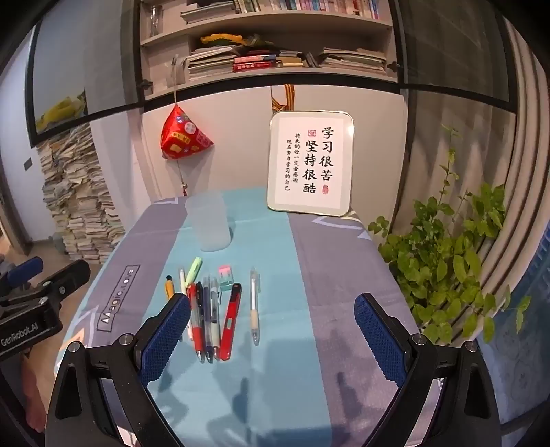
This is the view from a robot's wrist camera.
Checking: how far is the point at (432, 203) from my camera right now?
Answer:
45.2 cm.
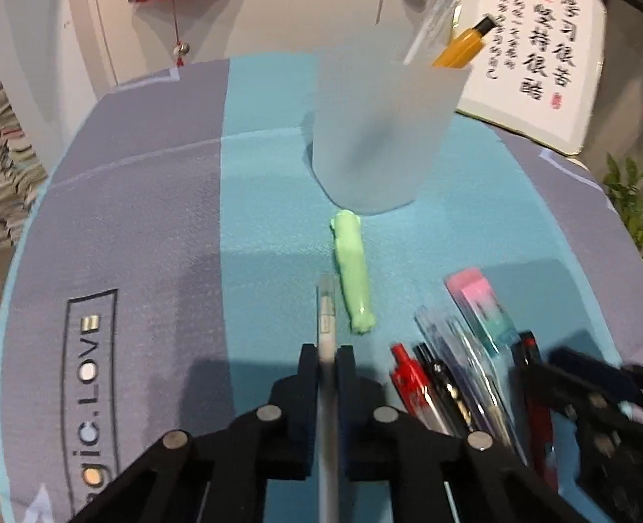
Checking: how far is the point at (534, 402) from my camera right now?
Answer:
11.3 cm.
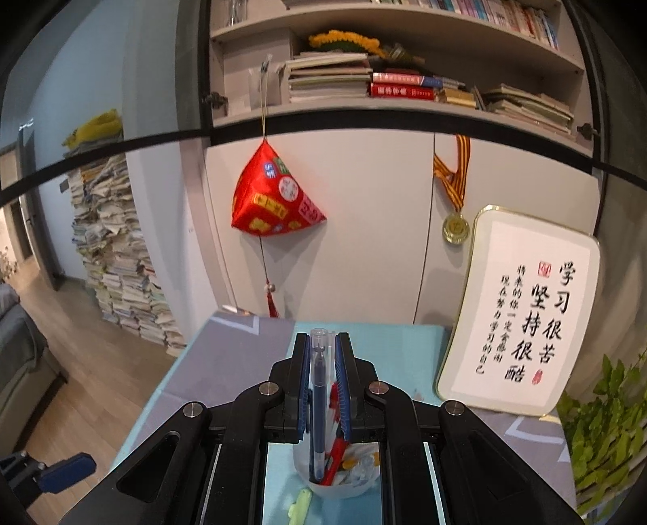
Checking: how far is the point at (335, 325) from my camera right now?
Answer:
40.9 cm.
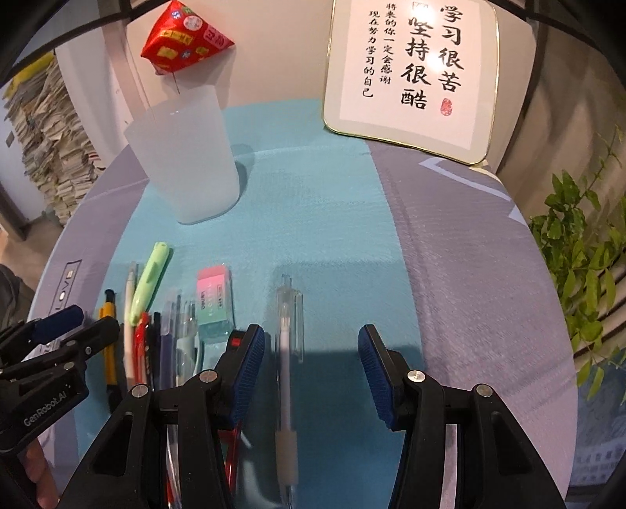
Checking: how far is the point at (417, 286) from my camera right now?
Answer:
14.1 cm.
